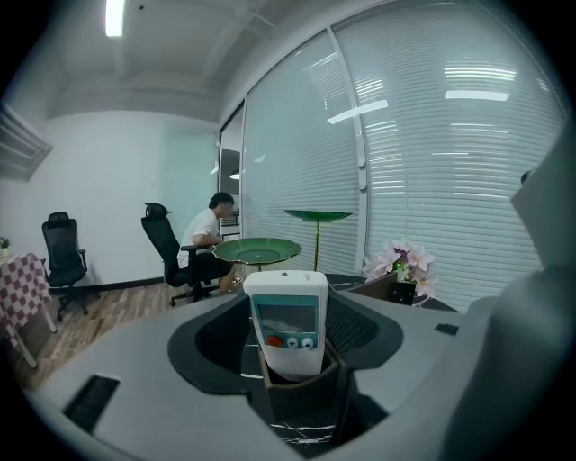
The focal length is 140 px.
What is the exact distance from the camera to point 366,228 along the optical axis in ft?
1.693

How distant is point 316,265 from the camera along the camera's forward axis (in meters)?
0.362

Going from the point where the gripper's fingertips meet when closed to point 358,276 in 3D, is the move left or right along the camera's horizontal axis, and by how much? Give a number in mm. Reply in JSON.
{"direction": "right", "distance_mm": 290}

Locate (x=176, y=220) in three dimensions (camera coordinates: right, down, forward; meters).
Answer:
(-1.557, -0.100, 1.597)

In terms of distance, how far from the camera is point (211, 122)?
171.4cm

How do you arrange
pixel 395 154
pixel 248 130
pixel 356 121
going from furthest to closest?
pixel 248 130
pixel 356 121
pixel 395 154

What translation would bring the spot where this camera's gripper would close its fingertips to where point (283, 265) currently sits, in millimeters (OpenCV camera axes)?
(-35, 210, 812)

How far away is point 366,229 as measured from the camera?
0.517 meters

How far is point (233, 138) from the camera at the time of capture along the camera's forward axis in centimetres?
200.4

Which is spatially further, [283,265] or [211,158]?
[211,158]

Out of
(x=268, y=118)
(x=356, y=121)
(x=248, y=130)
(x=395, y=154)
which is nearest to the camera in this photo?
(x=395, y=154)

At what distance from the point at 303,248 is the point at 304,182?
0.378 metres

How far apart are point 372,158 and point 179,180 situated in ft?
7.183

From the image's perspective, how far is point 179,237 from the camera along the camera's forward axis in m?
1.643

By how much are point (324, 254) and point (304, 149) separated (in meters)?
0.593

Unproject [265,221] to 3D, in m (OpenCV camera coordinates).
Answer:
(-0.176, -0.048, 1.034)

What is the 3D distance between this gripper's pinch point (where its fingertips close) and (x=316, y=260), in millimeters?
264

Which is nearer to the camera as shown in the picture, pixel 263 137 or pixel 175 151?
pixel 263 137

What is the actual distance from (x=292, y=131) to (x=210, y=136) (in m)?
1.800

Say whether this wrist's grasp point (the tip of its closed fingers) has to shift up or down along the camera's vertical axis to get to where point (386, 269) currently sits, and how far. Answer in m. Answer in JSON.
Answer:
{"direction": "down", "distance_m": 0.044}

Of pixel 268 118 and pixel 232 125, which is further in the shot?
pixel 232 125

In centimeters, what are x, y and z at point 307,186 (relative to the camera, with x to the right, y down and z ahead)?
(10.7, -22.4, 72.9)

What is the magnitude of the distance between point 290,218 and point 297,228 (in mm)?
82

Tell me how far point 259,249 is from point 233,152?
2.635m

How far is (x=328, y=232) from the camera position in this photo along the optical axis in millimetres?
662

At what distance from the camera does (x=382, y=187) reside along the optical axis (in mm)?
474

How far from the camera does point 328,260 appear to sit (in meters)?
0.671
